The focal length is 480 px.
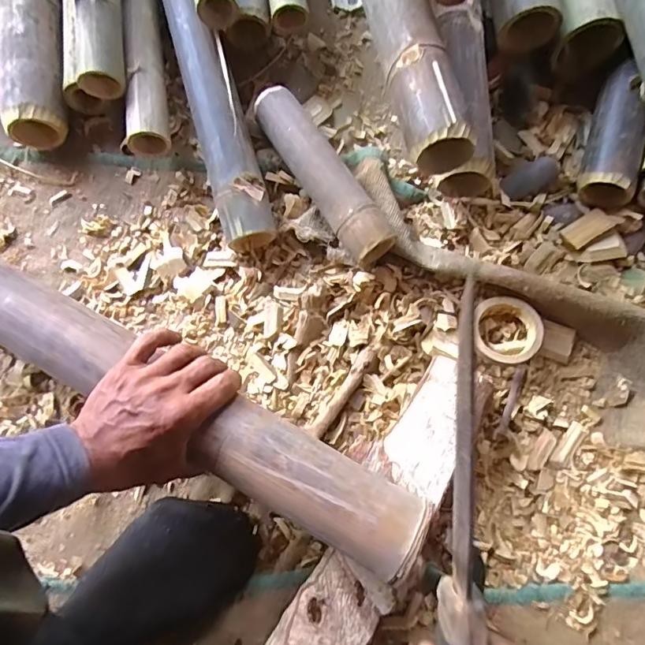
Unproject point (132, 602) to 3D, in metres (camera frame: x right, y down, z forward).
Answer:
(-0.167, 0.246, 0.422)

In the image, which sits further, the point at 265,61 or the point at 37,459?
the point at 265,61

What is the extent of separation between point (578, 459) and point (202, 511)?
0.388 metres

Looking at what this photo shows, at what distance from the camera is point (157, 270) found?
0.542 metres

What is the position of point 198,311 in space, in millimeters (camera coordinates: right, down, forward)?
(-139, -13, 537)

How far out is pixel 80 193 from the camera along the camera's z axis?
56.7 centimetres

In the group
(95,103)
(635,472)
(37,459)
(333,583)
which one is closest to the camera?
(37,459)

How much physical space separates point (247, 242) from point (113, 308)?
0.167 metres

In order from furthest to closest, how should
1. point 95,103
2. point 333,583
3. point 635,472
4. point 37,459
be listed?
point 95,103 > point 635,472 > point 333,583 > point 37,459

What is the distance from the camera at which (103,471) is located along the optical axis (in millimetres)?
374

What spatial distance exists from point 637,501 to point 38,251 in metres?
0.701

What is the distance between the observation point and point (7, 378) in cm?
51.6

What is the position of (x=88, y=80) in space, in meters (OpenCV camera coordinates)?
(-0.254, -0.263, 0.521)

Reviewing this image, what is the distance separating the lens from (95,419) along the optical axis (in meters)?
0.390

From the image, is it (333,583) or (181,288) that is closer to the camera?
(333,583)

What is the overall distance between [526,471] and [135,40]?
2.101 feet

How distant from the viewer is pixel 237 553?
1.540 ft

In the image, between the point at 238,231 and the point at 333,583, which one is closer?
the point at 333,583

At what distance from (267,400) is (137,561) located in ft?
0.626

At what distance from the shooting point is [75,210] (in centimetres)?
56.4

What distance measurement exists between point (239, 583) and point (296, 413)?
0.171 metres

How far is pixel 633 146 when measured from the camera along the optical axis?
1.706 feet

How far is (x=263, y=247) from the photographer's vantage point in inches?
21.61
